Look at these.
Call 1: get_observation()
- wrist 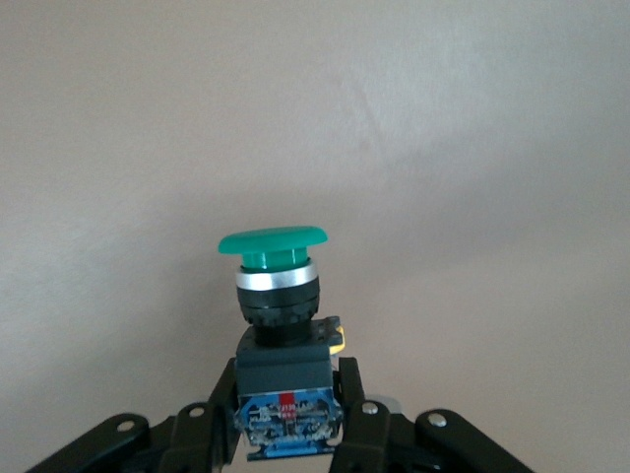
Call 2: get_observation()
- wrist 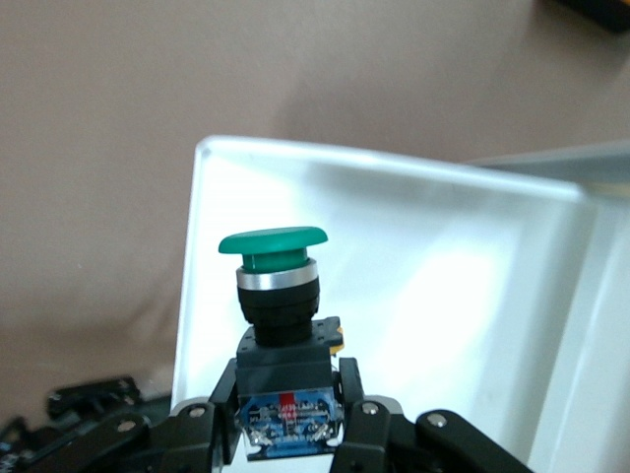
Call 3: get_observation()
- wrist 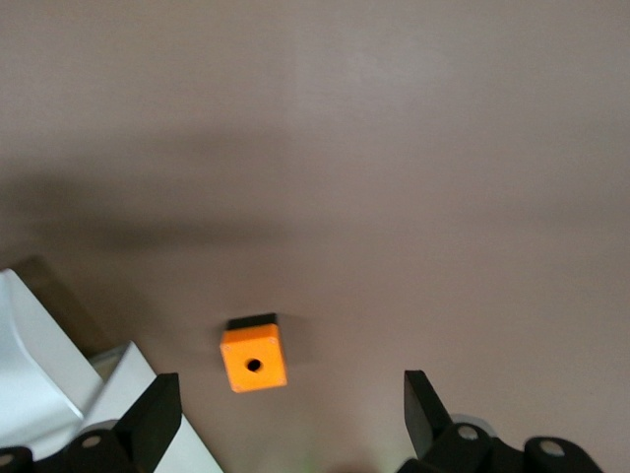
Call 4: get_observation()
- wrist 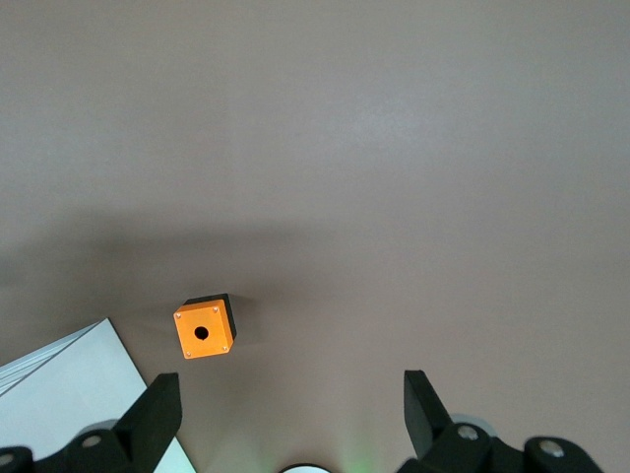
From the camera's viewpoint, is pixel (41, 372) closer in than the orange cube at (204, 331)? yep
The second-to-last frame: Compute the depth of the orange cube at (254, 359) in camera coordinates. About 20.1 inches.
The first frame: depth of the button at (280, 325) About 4.9 inches.
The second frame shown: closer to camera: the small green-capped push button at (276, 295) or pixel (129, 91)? The small green-capped push button at (276, 295) is closer.
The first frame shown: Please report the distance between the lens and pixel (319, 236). Its depth is about 5.2 inches.
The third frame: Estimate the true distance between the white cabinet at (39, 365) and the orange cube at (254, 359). About 9.4 inches.
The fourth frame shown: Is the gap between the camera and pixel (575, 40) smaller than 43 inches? yep
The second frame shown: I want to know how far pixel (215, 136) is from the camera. Roughly 11.1 inches.
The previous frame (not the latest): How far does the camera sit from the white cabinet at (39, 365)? It's about 15.5 inches away.
